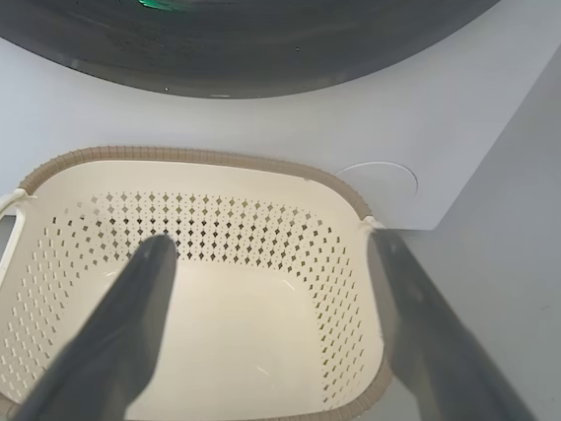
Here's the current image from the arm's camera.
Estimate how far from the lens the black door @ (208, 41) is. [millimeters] Looking through the camera, the black door @ (208, 41) is about 304 mm away.
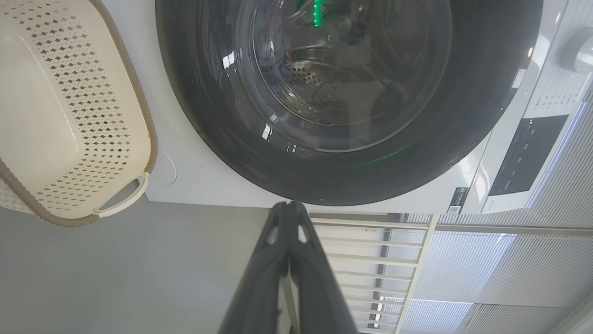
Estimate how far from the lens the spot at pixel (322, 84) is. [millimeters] Looking through the camera, the spot at pixel (322, 84) is about 418 mm away.
